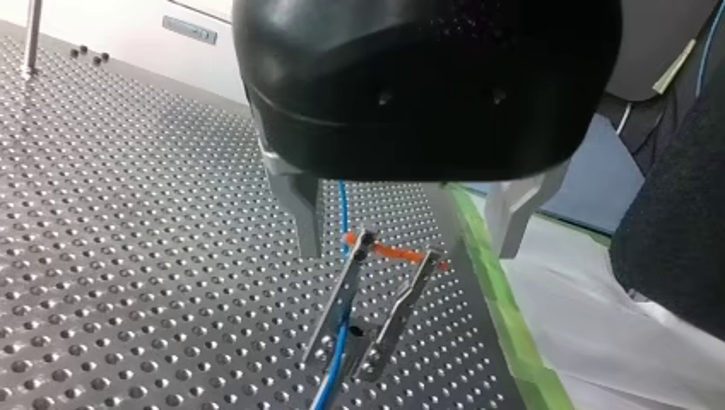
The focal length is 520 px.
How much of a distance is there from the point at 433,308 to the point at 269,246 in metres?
0.161

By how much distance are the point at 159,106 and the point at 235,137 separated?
3.99 inches

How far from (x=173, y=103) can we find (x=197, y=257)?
0.346 metres

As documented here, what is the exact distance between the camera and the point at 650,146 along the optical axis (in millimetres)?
1202

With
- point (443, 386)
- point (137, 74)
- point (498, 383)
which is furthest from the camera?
point (137, 74)

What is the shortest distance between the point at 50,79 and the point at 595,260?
790mm

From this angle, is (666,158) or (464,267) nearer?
(464,267)

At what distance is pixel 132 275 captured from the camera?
1.205 feet

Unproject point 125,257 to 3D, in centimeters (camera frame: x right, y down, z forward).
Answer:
(-17.7, 2.6, 38.1)

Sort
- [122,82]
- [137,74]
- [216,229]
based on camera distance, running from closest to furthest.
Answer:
[216,229] → [122,82] → [137,74]

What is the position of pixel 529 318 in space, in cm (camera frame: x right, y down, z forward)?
(16.6, 10.1, 53.7)

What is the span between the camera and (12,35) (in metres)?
0.679

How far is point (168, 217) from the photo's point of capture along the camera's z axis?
0.446 metres

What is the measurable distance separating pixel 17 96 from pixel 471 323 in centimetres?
51.3

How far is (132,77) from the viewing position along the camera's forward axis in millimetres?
710

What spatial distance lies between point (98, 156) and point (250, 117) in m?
0.284

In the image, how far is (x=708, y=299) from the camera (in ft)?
2.379

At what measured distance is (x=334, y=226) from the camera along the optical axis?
0.550 metres

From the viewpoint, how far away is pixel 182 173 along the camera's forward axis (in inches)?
20.71

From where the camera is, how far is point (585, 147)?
3.812ft

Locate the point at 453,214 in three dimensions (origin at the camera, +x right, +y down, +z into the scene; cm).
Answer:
(11.8, -0.9, 71.7)

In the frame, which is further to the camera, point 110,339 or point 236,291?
point 236,291

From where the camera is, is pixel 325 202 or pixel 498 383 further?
pixel 325 202
